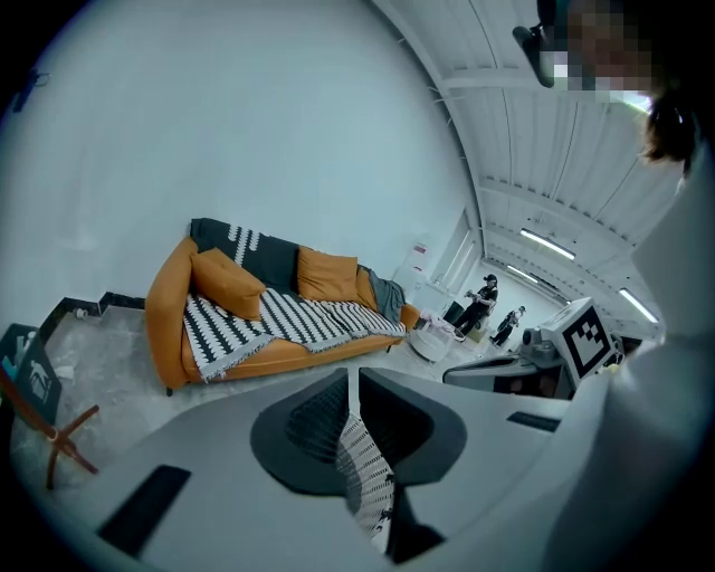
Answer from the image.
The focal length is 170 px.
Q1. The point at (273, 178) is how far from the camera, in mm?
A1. 836mm

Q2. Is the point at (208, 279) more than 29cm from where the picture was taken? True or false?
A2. True

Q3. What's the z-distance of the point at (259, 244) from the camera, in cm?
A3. 93cm

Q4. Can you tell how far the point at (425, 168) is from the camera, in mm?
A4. 1552mm

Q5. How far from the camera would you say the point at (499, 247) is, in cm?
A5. 399cm

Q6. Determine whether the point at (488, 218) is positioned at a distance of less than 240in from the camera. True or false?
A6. True

